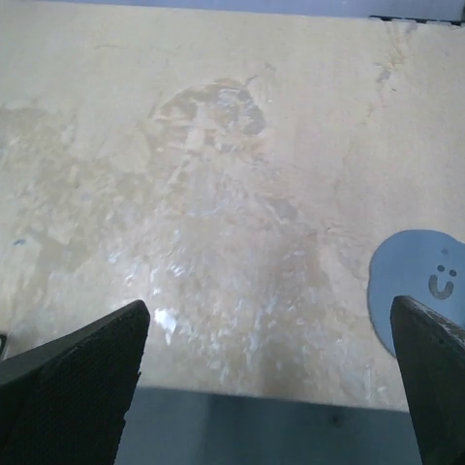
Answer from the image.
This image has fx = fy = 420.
Query: Which side of the fingers is the grey-blue coaster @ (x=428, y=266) on, and how far over, in cm?
Result: 8.9 cm to the right
